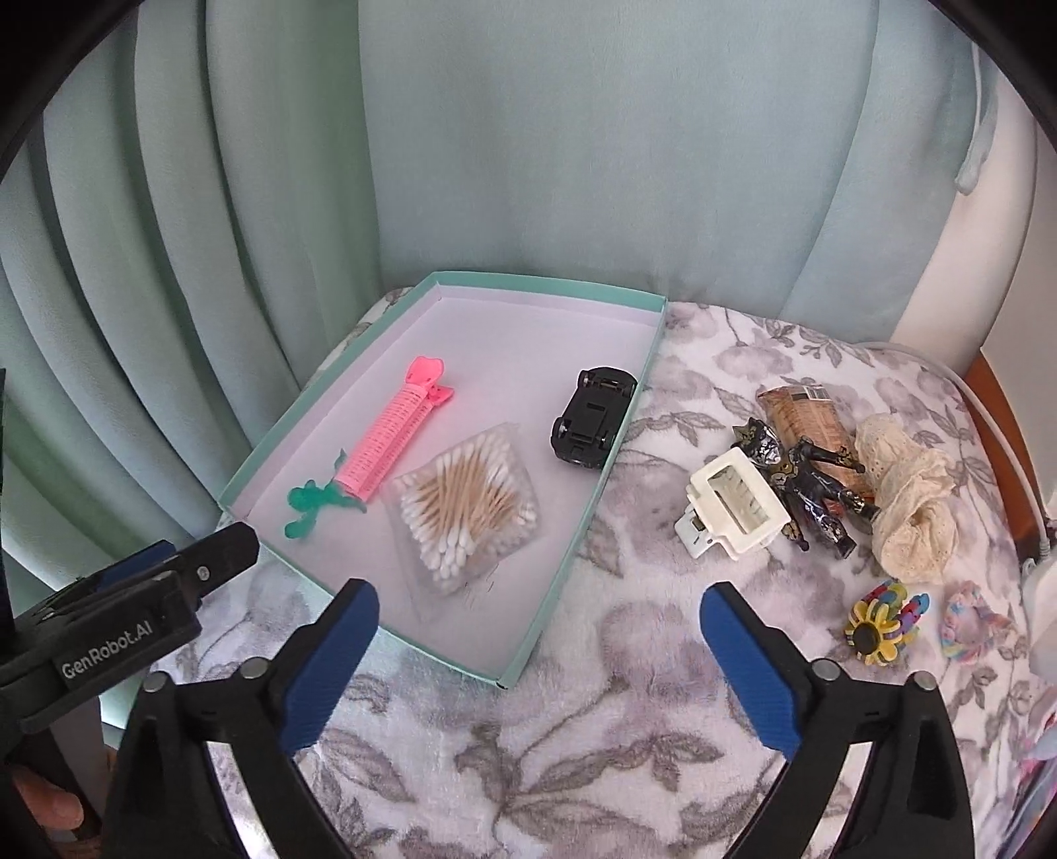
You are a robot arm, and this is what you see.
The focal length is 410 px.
To put a marker next to the black toy car near (592, 417) on the side farthest from the pink hair roller near (390, 440), should it go on the left or right of the black toy car near (592, 417) in the photo?
=> right
To make space for a caption beside the pink hair roller near (390, 440), away from the white clip near (734, 509), should the image be padded on the left or right edge?
=> left
